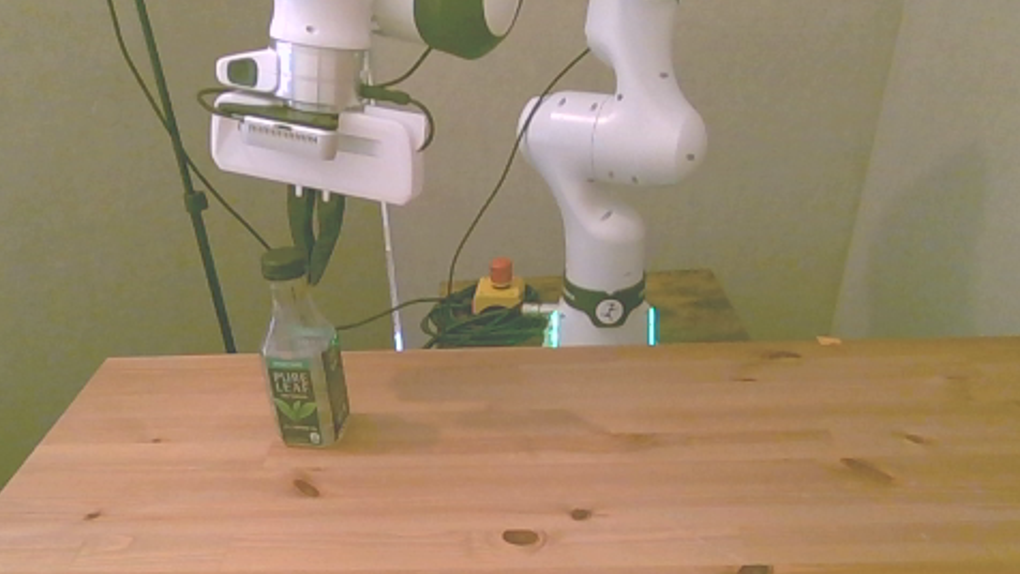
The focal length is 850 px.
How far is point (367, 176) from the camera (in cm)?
77.1
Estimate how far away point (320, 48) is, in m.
0.713
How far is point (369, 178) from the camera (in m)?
0.771
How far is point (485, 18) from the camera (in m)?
0.719
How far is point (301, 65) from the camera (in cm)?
71.3
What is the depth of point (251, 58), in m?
0.735
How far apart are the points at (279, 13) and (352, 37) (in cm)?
6.2
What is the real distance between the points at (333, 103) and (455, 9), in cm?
12.9
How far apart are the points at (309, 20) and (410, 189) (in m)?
0.159
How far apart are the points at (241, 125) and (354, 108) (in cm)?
11.4
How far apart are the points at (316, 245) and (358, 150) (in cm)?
10.8
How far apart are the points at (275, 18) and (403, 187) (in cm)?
17.3
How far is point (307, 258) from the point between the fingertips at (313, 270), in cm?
1.9
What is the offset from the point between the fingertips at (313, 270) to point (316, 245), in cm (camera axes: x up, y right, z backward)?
2.0, 0.7, 2.7
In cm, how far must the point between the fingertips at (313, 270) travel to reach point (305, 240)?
3.6
